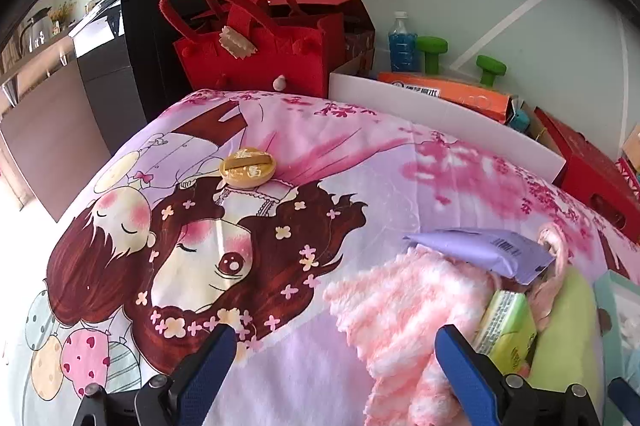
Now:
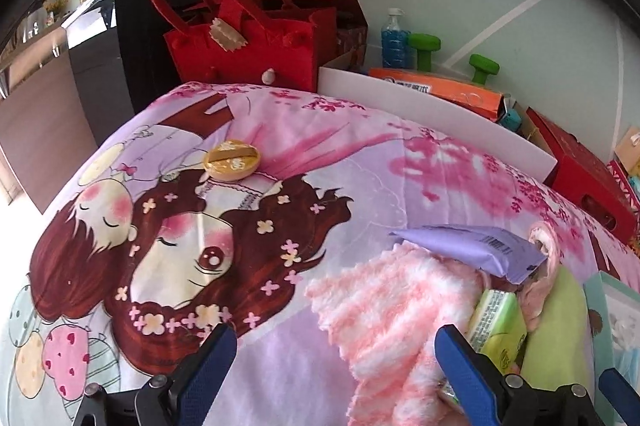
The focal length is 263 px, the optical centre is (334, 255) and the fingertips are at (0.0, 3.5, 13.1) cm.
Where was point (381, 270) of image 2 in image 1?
[396, 273]
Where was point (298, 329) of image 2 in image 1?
[317, 331]
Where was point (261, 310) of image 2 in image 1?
[281, 313]
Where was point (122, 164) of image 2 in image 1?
[138, 172]
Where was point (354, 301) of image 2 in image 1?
[371, 303]
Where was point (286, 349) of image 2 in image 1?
[306, 351]
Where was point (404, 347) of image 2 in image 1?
[418, 347]
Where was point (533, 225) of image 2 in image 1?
[542, 226]
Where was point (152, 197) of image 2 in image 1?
[170, 204]
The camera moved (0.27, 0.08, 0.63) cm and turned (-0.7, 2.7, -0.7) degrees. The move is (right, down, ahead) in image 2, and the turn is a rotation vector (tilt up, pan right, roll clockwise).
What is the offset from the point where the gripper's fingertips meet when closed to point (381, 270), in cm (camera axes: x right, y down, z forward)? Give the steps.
Match in image 1: (396, 273)
Lens distortion: small
With the camera's turn undone = (396, 273) rotated by (0.7, -2.7, 0.7) degrees = (383, 270)
Parallax in x = 383 - 381 = 2 px, too small to triangulate
Depth by eye ≈ 15.6 cm
Right of the camera = (x - centre x) * depth / focal length = (381 - 334) * 15.6 / 263 = 2.8 cm
Down from the camera = (y - centre y) * depth / focal length = (270 - 255) * 15.6 / 263 = 0.9 cm
From the fingertips = (right, down, depth) - fingertips = (2.8, 0.9, 15.6) - (0.0, 3.5, 13.1) = (2.8, -2.6, 2.5) cm
If I closed now, would that point be between the fingertips? no
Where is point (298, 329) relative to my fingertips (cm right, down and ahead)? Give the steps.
Match in image 1: (317, 331)
Lens distortion: small
With the camera's turn undone = (317, 331) rotated by (0.7, -2.7, 0.7) degrees = (304, 328)
Parallax in x = 304 - 298 = 6 px, too small to triangulate
Depth by eye ≈ 14.7 cm
Right of the camera = (x - centre x) * depth / focal length = (298 - 334) * 14.7 / 263 = -2.0 cm
Down from the camera = (y - centre y) * depth / focal length = (329 - 255) * 14.7 / 263 = 4.1 cm
From the fingertips = (right, down, depth) - fingertips = (-2.0, 4.1, 14.7) - (0.0, 3.5, 13.1) = (-2.0, 0.6, 1.6) cm
If I closed now, would that point be between the fingertips? maybe
